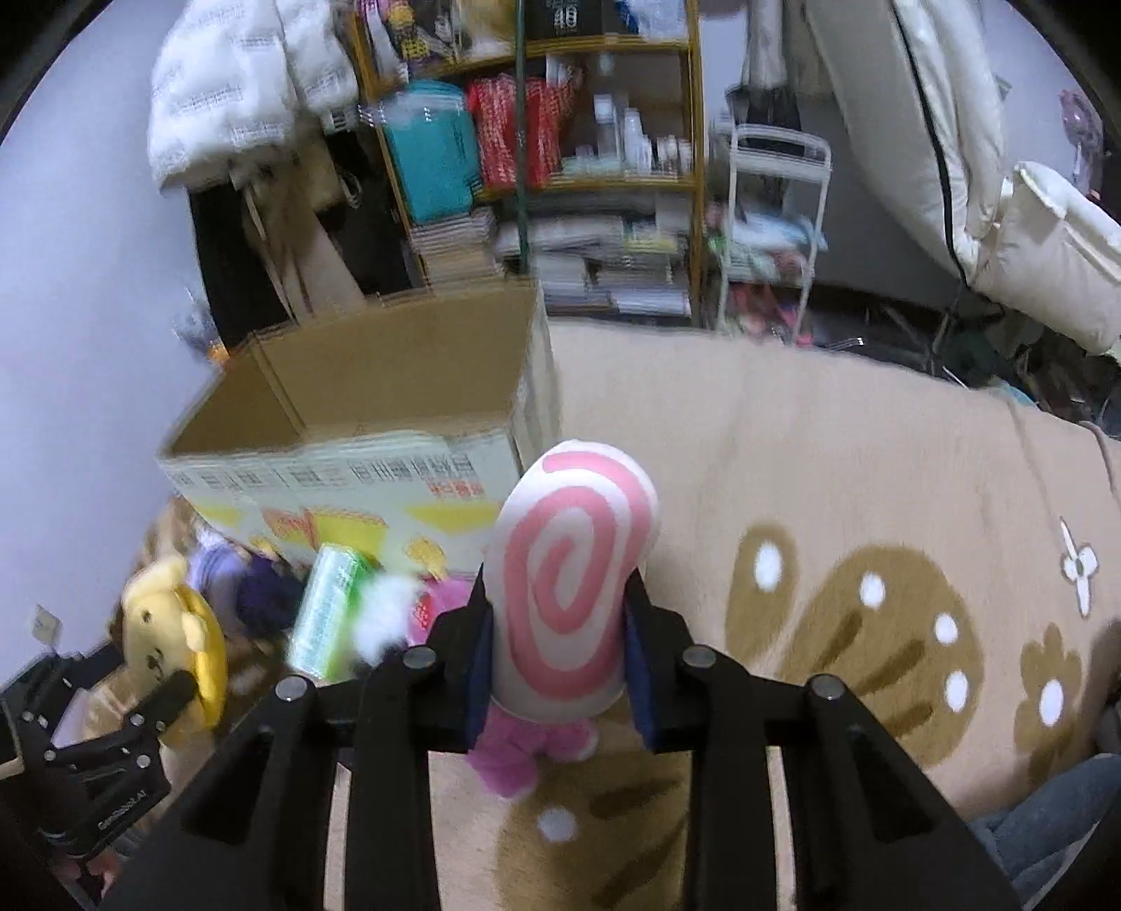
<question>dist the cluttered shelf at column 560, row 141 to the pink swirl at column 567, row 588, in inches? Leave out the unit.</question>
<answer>38.7</answer>
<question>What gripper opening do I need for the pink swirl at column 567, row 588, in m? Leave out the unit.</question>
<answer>0.033</answer>
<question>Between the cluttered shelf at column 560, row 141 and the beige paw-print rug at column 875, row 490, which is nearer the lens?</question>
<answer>beige paw-print rug</answer>
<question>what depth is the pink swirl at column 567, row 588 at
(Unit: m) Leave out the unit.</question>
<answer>0.095</answer>
